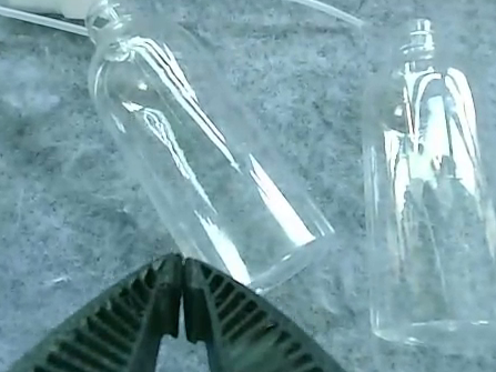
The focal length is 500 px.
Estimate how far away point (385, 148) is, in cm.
19.0
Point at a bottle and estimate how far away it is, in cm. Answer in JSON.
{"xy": [444, 283], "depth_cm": 17.1}
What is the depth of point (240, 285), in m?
0.113
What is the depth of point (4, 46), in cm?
19.2
